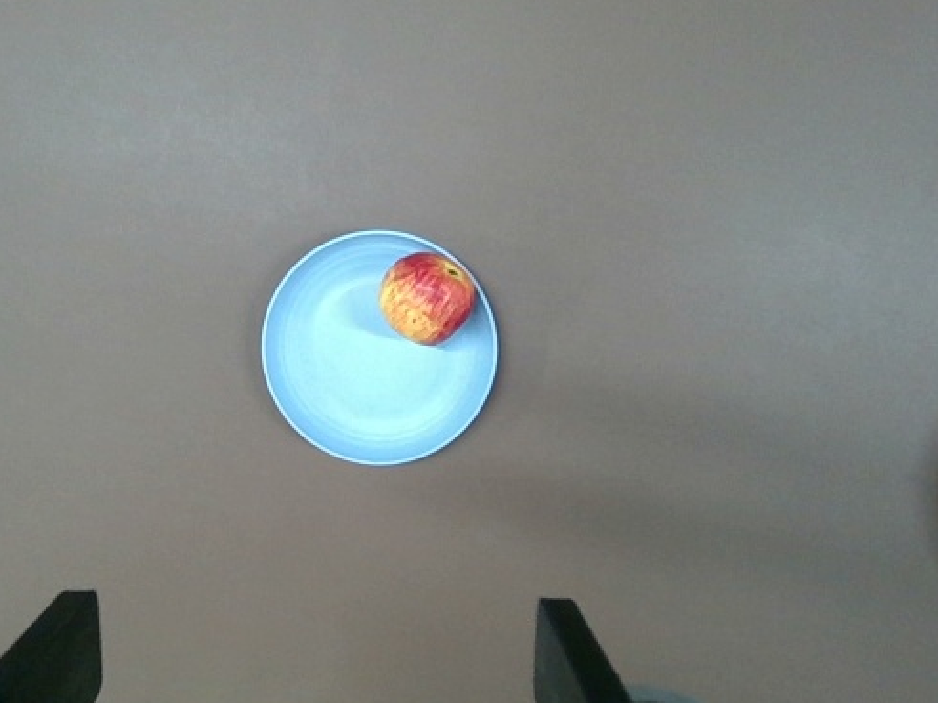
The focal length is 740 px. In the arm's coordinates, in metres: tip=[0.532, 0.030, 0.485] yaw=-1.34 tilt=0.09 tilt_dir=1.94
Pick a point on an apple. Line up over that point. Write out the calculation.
Apple: at (428, 291)
Where the gripper would land: (403, 376)
Gap right in the image ≈ 0.023 m
Gap up in the image ≈ 0.074 m
Image right, in the arm's axes = (cos(yaw), sin(yaw)) = (cos(-1.34), sin(-1.34)) = (0.229, -0.973)
Image up, in the arm's axes = (-sin(yaw), cos(yaw)) = (0.973, 0.229)
Move = gap right * image right + gap up * image up = 0.023 * (0.229, -0.973) + 0.074 * (0.973, 0.229) = (0.077, -0.005) m
Target = tip + move = (0.532, 0.030) + (0.077, -0.005) = (0.609, 0.025) m
Length of the move = sqrt(0.077^2 + (-0.005)^2) = 0.077 m
Already lined up (within 0.02 m)? 0.077 >= 0.02, so no
